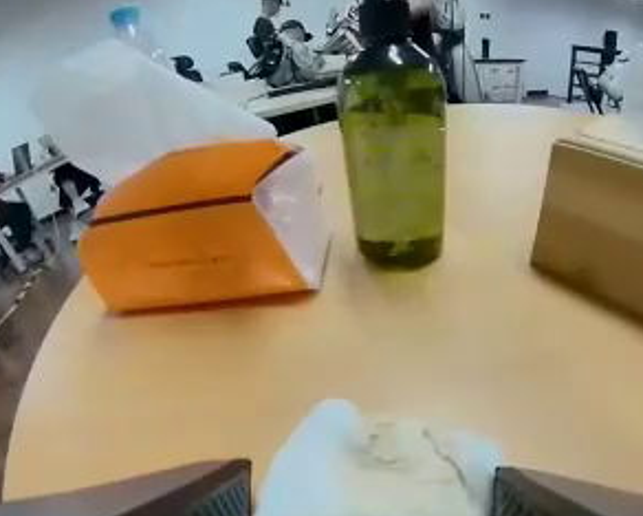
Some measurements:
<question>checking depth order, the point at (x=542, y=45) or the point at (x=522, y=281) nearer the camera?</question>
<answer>point at (x=522, y=281)</answer>
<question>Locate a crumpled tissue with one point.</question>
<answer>(x=373, y=484)</answer>
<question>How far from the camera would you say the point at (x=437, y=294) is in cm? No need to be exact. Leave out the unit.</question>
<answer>19</answer>
